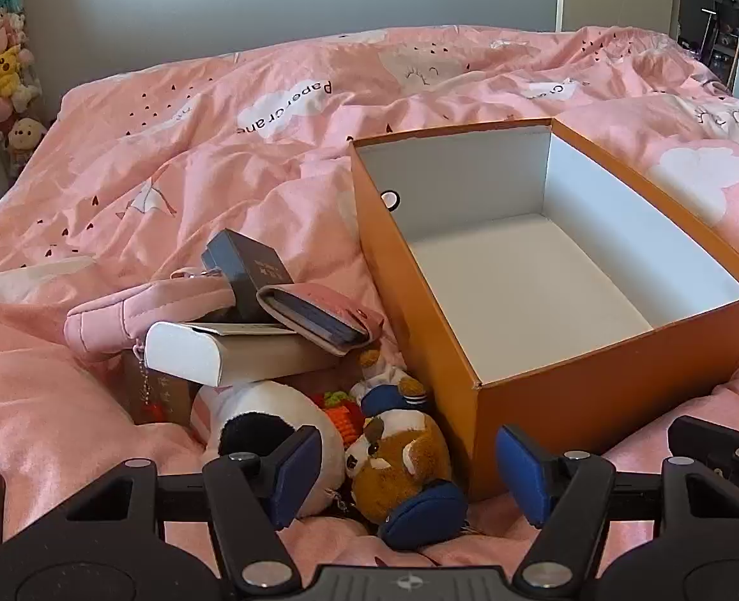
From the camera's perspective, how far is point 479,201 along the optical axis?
19.44 inches

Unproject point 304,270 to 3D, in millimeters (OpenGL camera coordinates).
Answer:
(-59, 27, -446)

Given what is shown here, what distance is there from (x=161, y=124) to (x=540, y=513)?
3.059 feet

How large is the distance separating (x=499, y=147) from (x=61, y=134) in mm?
911

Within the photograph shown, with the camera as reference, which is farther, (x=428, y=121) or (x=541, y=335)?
(x=428, y=121)

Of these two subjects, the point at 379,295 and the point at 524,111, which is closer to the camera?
the point at 379,295

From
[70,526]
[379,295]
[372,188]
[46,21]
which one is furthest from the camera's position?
[46,21]

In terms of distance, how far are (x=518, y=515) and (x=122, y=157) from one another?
0.722 metres

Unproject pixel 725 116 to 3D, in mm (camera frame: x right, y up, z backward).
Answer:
(525, 289, -556)

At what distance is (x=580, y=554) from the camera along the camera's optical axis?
6.2 centimetres

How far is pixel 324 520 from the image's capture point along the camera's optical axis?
238mm

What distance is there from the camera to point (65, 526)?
0.064 meters

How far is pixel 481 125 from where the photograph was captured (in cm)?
44.1

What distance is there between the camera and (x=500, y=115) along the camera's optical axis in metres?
0.704

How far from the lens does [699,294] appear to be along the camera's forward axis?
29.6 centimetres

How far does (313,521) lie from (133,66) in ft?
6.952

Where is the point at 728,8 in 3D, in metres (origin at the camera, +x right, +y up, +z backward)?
(2.323, 2.027, -2.163)

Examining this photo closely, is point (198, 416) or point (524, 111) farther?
point (524, 111)

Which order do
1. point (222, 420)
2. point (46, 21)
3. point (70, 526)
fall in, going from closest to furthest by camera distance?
point (70, 526) < point (222, 420) < point (46, 21)

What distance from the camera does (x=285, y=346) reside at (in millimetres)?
312

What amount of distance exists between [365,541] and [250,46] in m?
2.060

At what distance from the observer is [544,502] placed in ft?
0.307

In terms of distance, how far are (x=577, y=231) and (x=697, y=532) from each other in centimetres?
44.3
